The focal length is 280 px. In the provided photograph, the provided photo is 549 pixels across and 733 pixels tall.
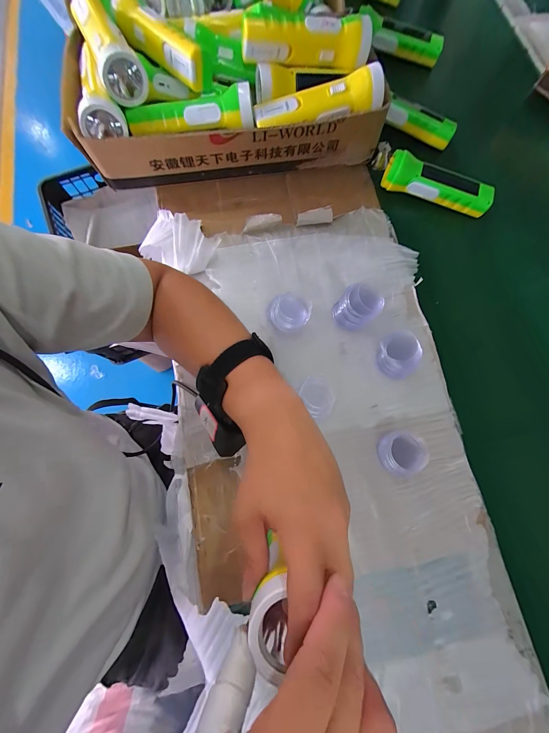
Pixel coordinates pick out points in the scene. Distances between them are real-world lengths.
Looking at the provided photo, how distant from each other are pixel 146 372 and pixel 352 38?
1.057 metres

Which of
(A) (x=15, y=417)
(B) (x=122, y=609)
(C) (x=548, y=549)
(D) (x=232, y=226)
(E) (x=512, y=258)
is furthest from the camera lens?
(C) (x=548, y=549)

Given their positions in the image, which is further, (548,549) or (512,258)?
(548,549)

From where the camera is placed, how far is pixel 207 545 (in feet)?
1.047

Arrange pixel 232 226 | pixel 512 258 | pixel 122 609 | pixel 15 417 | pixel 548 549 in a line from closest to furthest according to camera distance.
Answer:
pixel 15 417 → pixel 122 609 → pixel 232 226 → pixel 512 258 → pixel 548 549

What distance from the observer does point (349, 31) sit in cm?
34.6

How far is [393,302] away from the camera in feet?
1.297

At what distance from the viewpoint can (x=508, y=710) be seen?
0.936ft

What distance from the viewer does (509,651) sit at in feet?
0.976

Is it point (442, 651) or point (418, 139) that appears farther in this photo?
point (418, 139)

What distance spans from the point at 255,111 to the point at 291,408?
395 mm

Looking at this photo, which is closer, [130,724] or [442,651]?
[442,651]

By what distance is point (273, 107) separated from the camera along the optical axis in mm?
354

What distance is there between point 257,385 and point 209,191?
34.4 centimetres

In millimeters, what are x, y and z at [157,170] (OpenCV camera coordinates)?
(-162, -272, 394)

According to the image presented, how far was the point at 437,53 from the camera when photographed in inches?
19.24

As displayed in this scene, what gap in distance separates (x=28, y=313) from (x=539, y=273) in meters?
0.750

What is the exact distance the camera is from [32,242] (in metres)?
0.207

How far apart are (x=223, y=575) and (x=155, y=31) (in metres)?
0.610

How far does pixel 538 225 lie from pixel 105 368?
1278 mm

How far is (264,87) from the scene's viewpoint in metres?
0.390

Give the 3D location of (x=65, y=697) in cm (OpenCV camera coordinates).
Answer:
(-17.8, 28.2, 24.1)

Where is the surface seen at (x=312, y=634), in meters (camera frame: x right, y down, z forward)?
(0.018, 0.128, 0.135)
